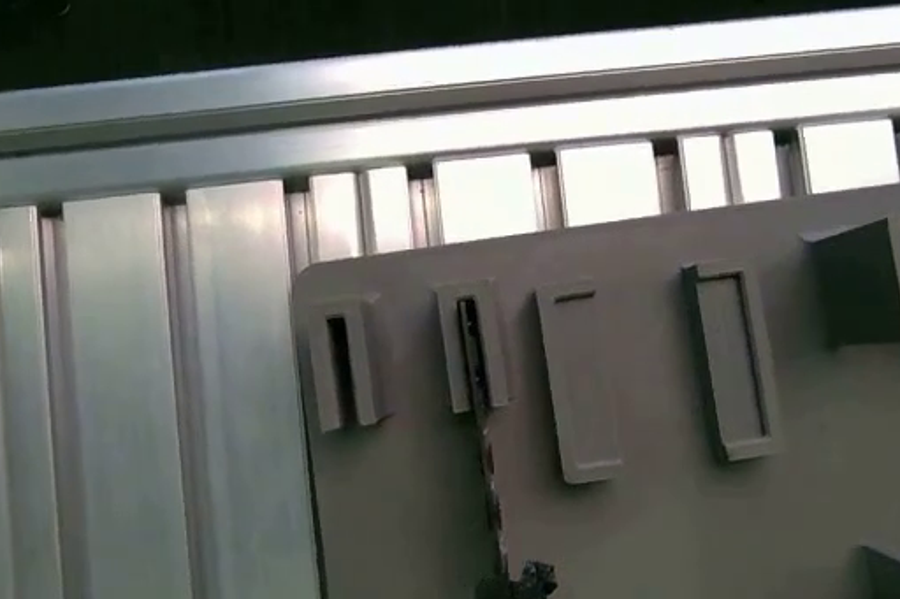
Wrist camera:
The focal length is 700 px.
Operator: For my lab report, what is the width of the grey holder block seen at (725, 297)? Give it in millimetres. No need to be exact. Write numbers in words.
Robot: Twenty-one millimetres.
Operator: Could you tell me how long the grey holder block seen at (725, 297) is in the real world? Give it in millimetres. No need to be exact. Write numbers in words.
Robot: Fifty-six millimetres.
Operator: How much distance separates the camera from the grey holder block seen at (725, 297)? Give it in millimetres. No need to be exact. Write numbers in words.
Robot: Two hundred five millimetres.
